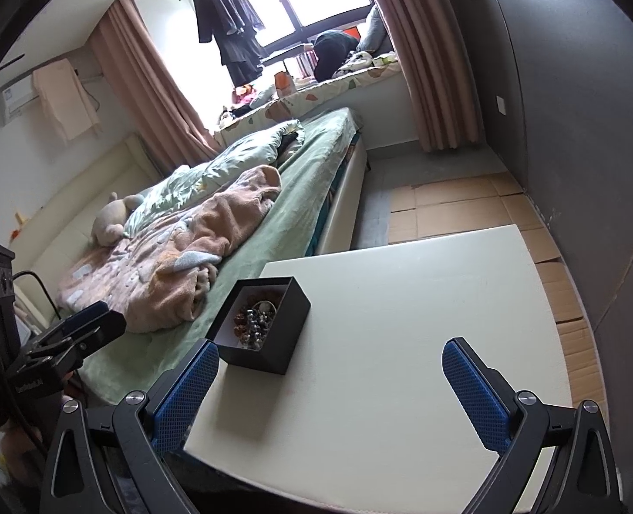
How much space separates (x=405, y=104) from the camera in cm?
143.0

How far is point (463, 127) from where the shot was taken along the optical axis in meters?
1.323

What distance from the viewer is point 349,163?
1205 mm

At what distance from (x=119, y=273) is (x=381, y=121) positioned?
1684 mm

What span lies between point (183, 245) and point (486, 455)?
0.670 metres

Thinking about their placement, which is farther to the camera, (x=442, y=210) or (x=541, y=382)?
(x=442, y=210)

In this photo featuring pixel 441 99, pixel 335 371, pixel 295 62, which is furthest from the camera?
pixel 295 62

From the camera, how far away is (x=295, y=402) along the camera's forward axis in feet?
0.881

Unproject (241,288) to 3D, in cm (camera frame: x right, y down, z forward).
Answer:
(-11.4, 4.7, 39.3)

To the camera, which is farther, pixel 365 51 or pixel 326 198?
pixel 365 51

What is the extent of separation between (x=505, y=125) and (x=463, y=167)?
14.90 inches

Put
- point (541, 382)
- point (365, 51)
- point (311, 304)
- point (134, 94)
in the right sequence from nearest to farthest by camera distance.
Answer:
1. point (541, 382)
2. point (311, 304)
3. point (365, 51)
4. point (134, 94)

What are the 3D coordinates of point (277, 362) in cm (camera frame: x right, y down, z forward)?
(-4.6, 12.2, 29.5)

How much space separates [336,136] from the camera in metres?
1.087

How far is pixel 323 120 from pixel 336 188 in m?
0.613

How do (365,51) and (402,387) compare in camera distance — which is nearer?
(402,387)

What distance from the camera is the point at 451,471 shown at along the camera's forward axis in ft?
0.486

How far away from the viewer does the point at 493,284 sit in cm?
26.8

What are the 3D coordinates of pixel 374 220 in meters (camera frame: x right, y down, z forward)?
(0.274, -0.176, 1.253)

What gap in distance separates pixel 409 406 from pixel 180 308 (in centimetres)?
42.8

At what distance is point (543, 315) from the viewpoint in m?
0.204

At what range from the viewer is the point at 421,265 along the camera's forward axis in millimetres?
344

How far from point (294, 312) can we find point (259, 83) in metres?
2.657
